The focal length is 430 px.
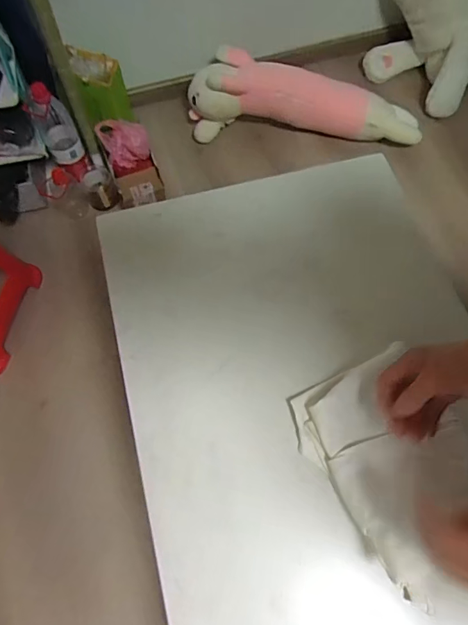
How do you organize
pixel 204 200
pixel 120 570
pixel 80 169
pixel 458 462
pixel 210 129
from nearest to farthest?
pixel 458 462 < pixel 204 200 < pixel 120 570 < pixel 80 169 < pixel 210 129

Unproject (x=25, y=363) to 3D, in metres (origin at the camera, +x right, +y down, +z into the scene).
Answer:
(-0.499, 0.122, 1.019)

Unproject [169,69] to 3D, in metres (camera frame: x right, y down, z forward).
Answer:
(-0.201, -0.756, 1.329)

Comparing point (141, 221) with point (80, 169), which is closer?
point (141, 221)

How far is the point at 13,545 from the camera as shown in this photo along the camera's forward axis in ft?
2.929

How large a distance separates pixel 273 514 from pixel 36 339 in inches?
29.65

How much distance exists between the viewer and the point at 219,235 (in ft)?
2.201

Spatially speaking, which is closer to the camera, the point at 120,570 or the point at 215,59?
the point at 120,570

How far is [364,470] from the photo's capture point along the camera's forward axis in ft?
1.627

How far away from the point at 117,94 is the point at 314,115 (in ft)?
1.822

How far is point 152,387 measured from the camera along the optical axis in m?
0.574

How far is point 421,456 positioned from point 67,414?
84.4 cm

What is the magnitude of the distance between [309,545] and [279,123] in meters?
1.142

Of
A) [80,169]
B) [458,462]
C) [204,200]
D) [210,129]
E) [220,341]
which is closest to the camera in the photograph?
[458,462]

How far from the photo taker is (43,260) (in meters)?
1.187

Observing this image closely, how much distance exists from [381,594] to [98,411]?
78.3 cm

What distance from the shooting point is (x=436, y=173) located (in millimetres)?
1307

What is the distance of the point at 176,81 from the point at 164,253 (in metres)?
0.940

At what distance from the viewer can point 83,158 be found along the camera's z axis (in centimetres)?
110.7

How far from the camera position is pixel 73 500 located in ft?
3.261

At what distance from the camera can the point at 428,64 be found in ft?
4.685

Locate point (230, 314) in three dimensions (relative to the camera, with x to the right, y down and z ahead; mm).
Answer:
(-5, 2, 626)

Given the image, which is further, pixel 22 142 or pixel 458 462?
pixel 22 142
